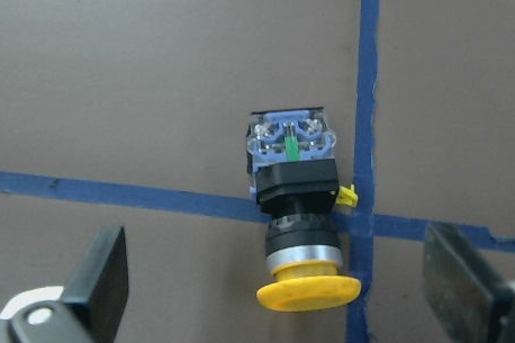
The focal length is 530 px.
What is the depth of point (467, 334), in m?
0.118
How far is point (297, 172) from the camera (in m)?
0.210
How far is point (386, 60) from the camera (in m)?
0.267
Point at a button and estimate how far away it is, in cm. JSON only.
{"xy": [297, 207], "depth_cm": 20.7}
